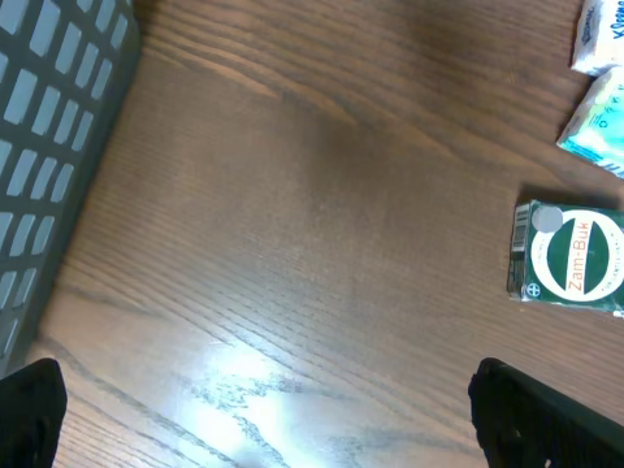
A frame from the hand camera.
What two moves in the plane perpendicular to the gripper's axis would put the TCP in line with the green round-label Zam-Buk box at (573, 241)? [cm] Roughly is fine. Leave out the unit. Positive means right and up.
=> [19, -4]
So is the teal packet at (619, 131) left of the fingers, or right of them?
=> right
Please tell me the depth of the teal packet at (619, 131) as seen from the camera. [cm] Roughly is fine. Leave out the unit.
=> 25
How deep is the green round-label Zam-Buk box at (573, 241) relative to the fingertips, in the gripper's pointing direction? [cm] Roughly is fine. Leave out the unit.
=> 16
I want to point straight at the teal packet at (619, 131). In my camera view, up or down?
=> up
